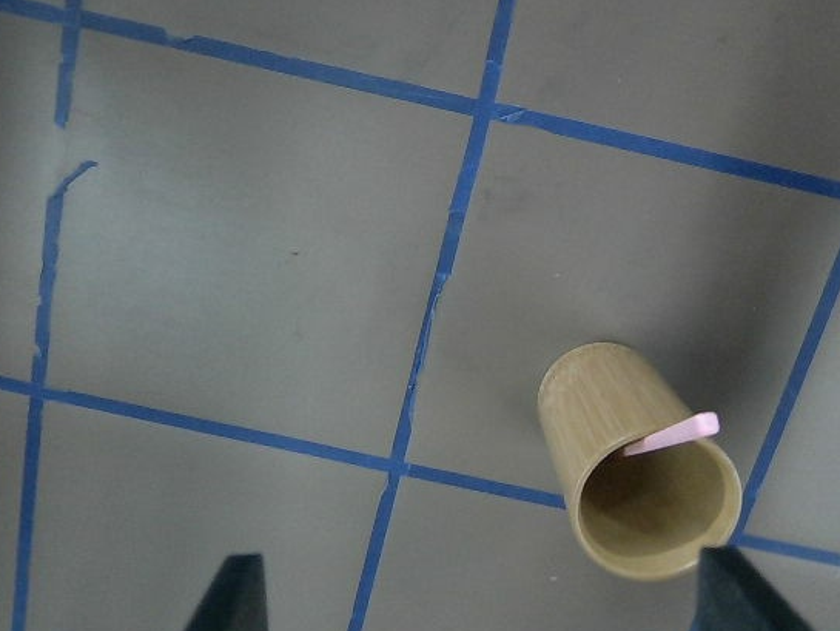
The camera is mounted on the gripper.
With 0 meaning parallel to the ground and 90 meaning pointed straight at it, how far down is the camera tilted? About 74 degrees
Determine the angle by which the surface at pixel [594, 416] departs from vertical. About 1 degree
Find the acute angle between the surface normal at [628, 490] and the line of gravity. About 85 degrees
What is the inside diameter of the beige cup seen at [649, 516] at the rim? About 7.4 cm
